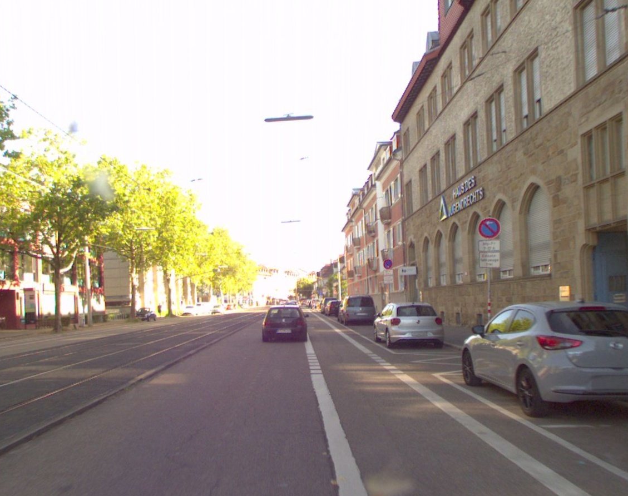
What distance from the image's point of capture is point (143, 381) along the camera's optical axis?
10082mm

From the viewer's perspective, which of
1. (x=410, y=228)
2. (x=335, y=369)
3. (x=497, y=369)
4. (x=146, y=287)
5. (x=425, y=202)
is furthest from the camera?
(x=146, y=287)

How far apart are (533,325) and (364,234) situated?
48.6 metres

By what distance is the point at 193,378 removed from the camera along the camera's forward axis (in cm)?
1052

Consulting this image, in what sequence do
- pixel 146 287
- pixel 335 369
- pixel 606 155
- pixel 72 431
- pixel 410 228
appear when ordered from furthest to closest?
1. pixel 146 287
2. pixel 410 228
3. pixel 606 155
4. pixel 335 369
5. pixel 72 431

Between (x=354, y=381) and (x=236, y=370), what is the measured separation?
295cm

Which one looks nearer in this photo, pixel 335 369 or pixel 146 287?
pixel 335 369

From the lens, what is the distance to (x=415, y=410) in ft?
24.5

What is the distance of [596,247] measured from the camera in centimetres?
1506

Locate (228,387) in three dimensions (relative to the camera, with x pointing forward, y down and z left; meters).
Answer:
(9.38, 2.47, 1.59)

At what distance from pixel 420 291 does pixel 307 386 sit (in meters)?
24.6

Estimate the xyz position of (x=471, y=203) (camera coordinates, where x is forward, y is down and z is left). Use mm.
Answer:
(23507, -1690, -6303)

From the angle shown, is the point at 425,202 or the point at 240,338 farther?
the point at 425,202

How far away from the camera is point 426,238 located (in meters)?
31.6

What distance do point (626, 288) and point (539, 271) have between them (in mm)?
3352

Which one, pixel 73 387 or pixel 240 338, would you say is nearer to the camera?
pixel 73 387

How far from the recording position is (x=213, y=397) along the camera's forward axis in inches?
331

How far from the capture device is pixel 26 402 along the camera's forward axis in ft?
24.2

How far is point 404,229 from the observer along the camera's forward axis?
37.1 metres

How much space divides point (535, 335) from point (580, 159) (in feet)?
30.6

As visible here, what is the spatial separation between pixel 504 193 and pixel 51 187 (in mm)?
25643

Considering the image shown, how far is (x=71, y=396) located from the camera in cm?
784

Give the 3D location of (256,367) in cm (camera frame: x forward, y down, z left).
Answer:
(1228, 276, 140)
